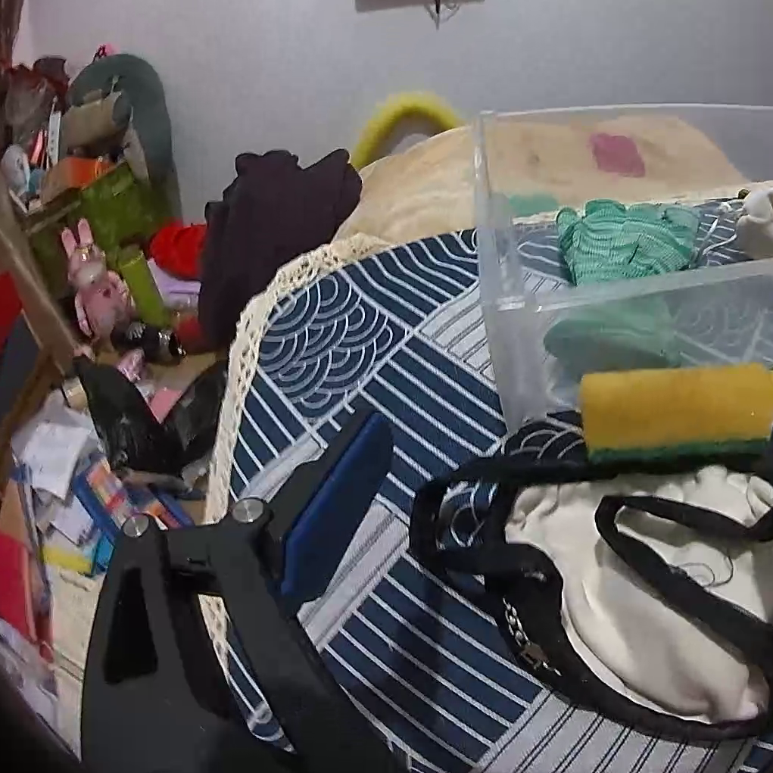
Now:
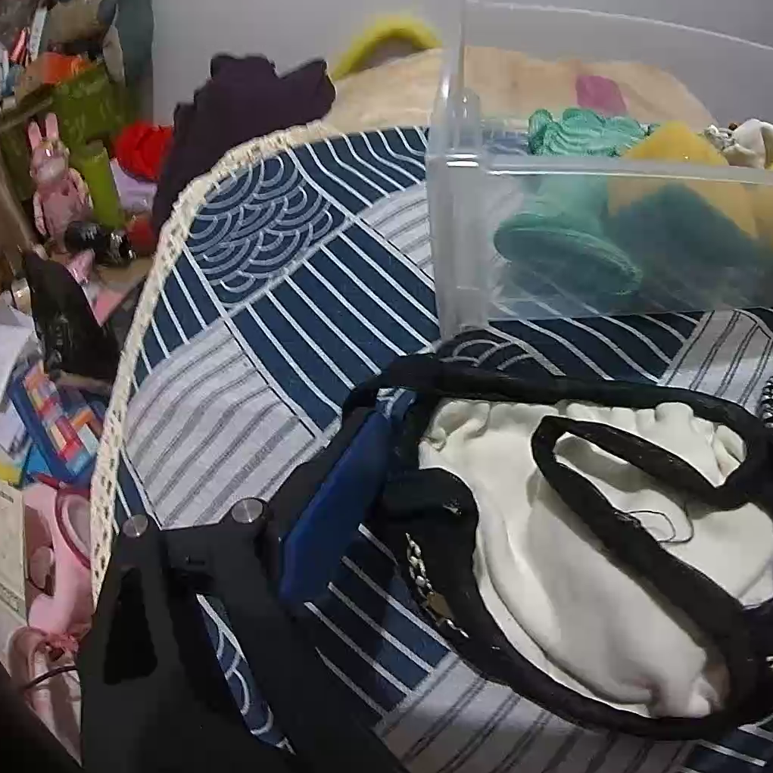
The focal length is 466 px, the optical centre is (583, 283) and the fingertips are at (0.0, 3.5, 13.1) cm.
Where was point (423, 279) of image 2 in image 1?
[485, 382]
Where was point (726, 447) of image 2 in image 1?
[758, 495]
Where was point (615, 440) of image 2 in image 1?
[662, 507]
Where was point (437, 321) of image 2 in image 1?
[502, 418]
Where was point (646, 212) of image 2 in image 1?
[672, 305]
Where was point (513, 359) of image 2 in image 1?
[572, 444]
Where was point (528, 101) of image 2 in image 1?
[548, 171]
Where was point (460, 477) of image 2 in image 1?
[540, 549]
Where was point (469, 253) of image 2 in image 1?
[524, 361]
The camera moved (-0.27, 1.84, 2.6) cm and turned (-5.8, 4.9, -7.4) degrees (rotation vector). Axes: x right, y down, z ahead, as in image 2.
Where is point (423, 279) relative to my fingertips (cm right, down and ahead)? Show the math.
In image 1: (485, 382)
Lens distortion: too large to triangulate
Depth by eye ≈ 18.1 cm
Right of the camera ≈ -6.5 cm
Down from the camera ≈ -0.2 cm
Offset = (right, down, depth) - fingertips = (-6.5, -0.2, 18.1) - (0.0, 3.5, 13.1) = (-6.5, -3.7, 5.0) cm
Would closing now pinch that exact spot? no
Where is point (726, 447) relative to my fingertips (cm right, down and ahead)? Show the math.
In image 1: (758, 495)
Lens distortion: too large to triangulate
Depth by eye ≈ 12.2 cm
Right of the camera ≈ 4.1 cm
Down from the camera ≈ 4.6 cm
Offset = (right, down, depth) - fingertips = (4.1, 4.6, 12.2) - (0.0, 3.5, 13.1) = (4.1, 1.1, -0.9) cm
Would closing now pinch that exact spot? maybe
